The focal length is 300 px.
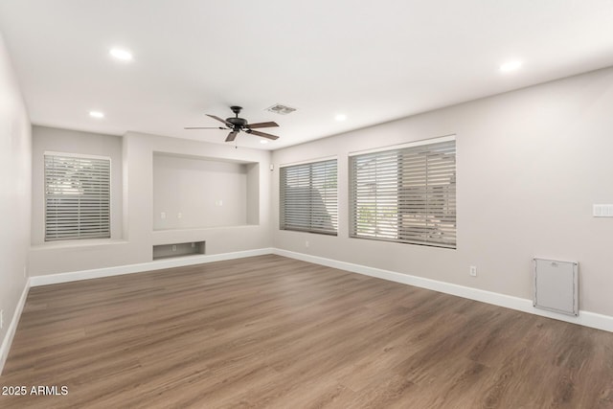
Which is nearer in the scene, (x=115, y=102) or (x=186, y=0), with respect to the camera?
(x=186, y=0)

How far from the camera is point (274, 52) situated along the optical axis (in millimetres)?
2697

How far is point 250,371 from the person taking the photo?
226 centimetres

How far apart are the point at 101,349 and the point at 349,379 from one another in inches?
85.0

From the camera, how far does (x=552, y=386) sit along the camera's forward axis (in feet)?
6.79

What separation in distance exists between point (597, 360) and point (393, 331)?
159 cm

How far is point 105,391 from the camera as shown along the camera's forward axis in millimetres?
1999

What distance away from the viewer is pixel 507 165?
11.9ft

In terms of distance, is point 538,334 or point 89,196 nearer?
point 538,334

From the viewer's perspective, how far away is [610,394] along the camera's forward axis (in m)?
1.98

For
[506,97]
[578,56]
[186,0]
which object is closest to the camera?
[186,0]

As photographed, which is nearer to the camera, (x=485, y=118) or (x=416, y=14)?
(x=416, y=14)

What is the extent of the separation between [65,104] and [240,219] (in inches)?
171

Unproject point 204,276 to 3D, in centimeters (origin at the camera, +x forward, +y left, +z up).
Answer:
(522, 180, -127)

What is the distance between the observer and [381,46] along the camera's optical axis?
2598 millimetres

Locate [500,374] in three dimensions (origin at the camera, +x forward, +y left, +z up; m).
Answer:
(2.22, -1.45, -1.27)

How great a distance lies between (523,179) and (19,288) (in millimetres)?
6062

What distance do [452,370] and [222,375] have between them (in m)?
1.74

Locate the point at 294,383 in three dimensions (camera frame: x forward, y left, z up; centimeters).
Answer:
(210, 9, -127)

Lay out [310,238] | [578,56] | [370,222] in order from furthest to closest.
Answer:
[310,238] → [370,222] → [578,56]

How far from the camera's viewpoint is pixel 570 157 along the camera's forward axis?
319 cm

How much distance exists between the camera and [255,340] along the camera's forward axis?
2.77 m

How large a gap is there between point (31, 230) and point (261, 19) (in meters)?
5.42
